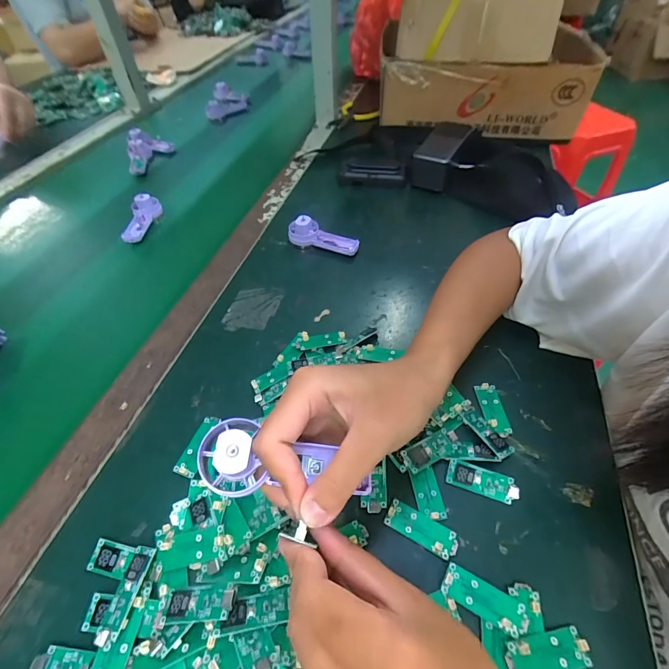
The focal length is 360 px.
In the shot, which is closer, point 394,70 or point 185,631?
point 185,631

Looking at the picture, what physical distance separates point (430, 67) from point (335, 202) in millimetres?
258

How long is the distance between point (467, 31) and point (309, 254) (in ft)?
1.32

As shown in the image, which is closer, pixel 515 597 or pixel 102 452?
pixel 515 597

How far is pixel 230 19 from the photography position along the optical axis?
3.555ft

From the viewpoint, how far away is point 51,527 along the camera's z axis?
0.869ft

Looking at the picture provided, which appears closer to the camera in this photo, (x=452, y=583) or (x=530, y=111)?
(x=452, y=583)

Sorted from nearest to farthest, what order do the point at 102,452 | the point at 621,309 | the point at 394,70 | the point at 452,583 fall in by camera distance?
1. the point at 452,583
2. the point at 621,309
3. the point at 102,452
4. the point at 394,70

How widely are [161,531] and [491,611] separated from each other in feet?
0.75

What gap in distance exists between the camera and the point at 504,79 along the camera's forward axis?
0.56 meters

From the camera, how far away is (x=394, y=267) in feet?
1.47

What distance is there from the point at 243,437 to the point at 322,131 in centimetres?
68.0

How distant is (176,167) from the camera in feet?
2.18

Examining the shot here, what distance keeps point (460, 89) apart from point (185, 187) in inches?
19.89

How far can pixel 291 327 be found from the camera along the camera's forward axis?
1.267ft

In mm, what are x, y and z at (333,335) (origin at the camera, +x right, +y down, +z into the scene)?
(-1, 2, 372)

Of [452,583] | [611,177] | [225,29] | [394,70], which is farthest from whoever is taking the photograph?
[611,177]

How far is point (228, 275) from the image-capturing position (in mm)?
455

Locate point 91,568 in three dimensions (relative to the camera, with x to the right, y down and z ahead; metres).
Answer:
(-0.164, 0.158, 0.245)

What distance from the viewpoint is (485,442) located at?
0.971 feet

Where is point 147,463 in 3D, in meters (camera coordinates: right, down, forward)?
(-0.152, 0.105, 0.295)

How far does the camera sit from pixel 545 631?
224 millimetres

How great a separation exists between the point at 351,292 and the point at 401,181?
250mm
